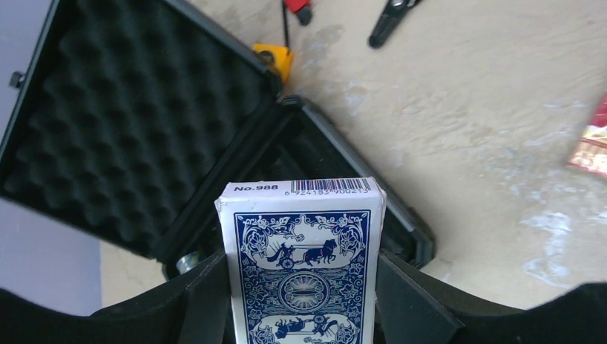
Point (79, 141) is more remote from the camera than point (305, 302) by 9.2 in.
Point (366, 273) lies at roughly 5.4 in from the camera.
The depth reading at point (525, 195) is 10.4 in.
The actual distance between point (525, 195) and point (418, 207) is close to 3.5 in.
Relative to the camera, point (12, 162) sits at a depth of 14.7 in.
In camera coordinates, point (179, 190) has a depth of 16.4 in.
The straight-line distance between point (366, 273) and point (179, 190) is 13.3 in.
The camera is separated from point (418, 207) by 12.3 in.
